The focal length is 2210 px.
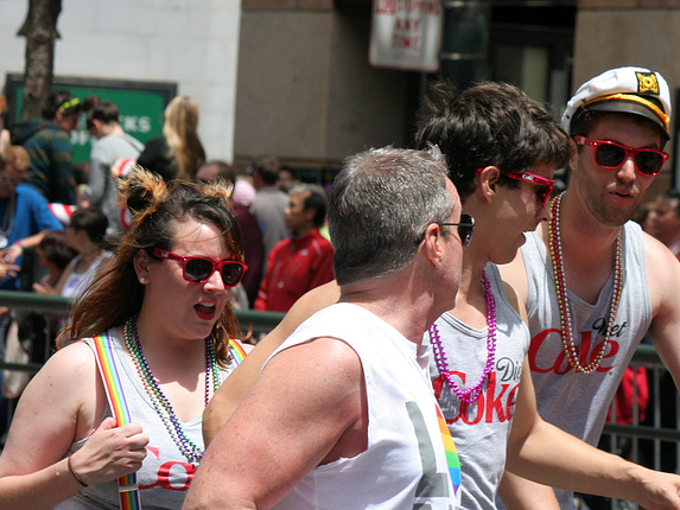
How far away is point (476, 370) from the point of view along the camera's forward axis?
5612 millimetres

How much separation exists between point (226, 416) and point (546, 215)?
1221mm

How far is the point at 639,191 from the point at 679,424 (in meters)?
3.75

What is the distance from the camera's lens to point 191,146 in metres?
16.5

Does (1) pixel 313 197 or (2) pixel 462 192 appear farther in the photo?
(1) pixel 313 197

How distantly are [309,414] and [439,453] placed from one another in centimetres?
40

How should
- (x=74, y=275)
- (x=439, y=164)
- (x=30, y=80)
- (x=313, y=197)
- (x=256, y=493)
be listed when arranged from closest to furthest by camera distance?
(x=256, y=493)
(x=439, y=164)
(x=74, y=275)
(x=313, y=197)
(x=30, y=80)

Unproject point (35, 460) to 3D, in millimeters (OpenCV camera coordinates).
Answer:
(-812, 548, 5887)

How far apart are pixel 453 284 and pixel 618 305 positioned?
98.3 inches

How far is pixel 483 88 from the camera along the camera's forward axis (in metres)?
5.95

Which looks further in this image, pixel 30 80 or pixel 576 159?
pixel 30 80

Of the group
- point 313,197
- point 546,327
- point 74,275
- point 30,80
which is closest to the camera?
point 546,327

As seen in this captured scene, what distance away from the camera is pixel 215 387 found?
638cm

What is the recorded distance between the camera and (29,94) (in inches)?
794

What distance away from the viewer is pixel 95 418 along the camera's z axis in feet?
19.6

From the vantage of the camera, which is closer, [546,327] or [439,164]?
[439,164]

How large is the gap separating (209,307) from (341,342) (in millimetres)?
2446

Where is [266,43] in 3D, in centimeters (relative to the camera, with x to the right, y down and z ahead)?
(-88, -253, 2636)

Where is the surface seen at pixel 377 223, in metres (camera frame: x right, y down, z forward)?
(0.07, -0.06, 4.29)

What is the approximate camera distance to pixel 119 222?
16.8 meters

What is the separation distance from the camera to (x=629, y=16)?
863 inches

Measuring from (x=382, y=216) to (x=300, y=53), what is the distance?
21837 millimetres

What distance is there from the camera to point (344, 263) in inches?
172
